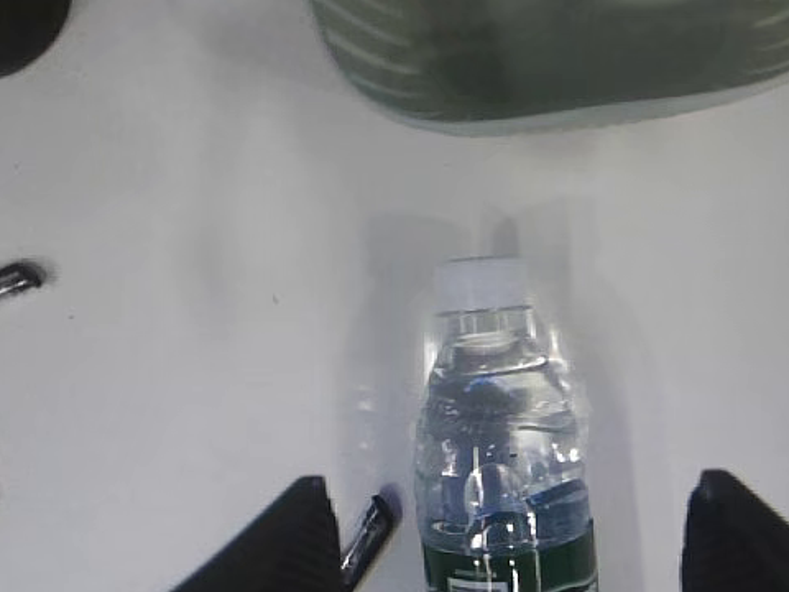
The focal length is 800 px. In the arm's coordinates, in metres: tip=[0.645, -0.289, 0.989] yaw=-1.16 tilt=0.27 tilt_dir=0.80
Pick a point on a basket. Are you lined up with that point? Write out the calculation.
Basket: at (592, 48)
Going straight down, the gripper lands at: (548, 306)
Error right in the image ≈ 0.016 m
Error up in the image ≈ 0.094 m
Image right, in the arm's axes = (cos(yaw), sin(yaw)) = (cos(-1.16), sin(-1.16)) = (0.399, -0.917)
Image up, in the arm's axes = (-sin(yaw), cos(yaw)) = (0.917, 0.399)
Move = error right * image right + error up * image up = 0.016 * (0.399, -0.917) + 0.094 * (0.917, 0.399) = (0.093, 0.023) m
Goal = tip + move = (0.645, -0.289) + (0.093, 0.023) = (0.738, -0.266) m
Distance to move = sqrt(0.093^2 + 0.023^2) = 0.096 m
Lined up (within 0.02 m)? 0.096 >= 0.02, so no
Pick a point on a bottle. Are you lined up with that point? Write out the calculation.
Bottle: at (510, 558)
Going straight down, the gripper lands at: (548, 306)
Error right in the image ≈ -0.010 m
Error up in the image ≈ -0.072 m
Image right, in the arm's axes = (cos(yaw), sin(yaw)) = (cos(-1.16), sin(-1.16)) = (0.399, -0.917)
Image up, in the arm's axes = (-sin(yaw), cos(yaw)) = (0.917, 0.399)
Move = error right * image right + error up * image up = -0.010 * (0.399, -0.917) + (-0.072) * (0.917, 0.399) = (-0.070, -0.020) m
Goal = tip + move = (0.645, -0.289) + (-0.070, -0.020) = (0.575, -0.309) m
Distance to move = sqrt((-0.070)^2 + (-0.020)^2) = 0.073 m
Lined up (within 0.02 m)? 0.073 >= 0.02, so no
